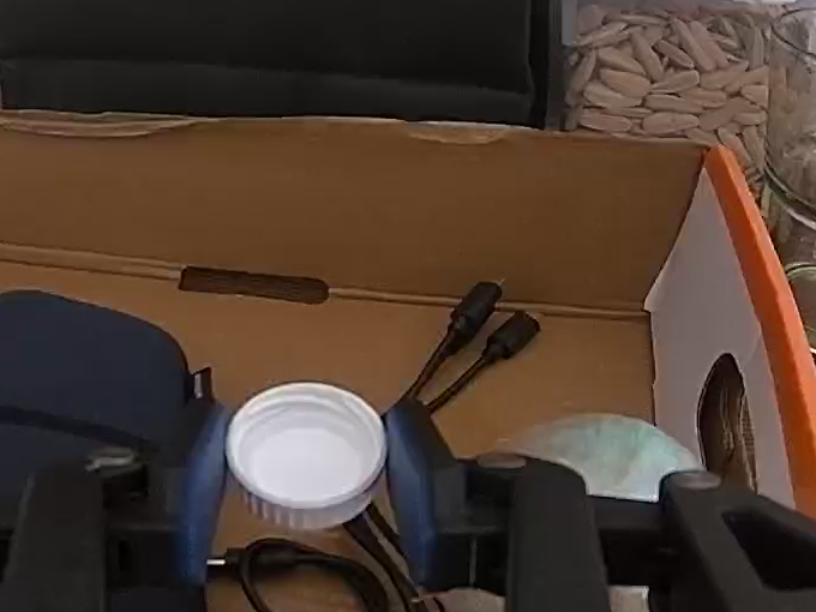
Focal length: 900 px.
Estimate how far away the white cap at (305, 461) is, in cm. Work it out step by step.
Physical size ≈ 2.1 cm
Edges: (305, 382), (305, 531)
Size in the image = 531 − 382 = 149 px
Depth = focal length × physical size ÷ size in the image = 900 × 2.1 ÷ 149 = 12.7 cm
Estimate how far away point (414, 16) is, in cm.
34.4
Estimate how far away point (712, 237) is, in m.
0.248
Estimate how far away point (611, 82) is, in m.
0.329
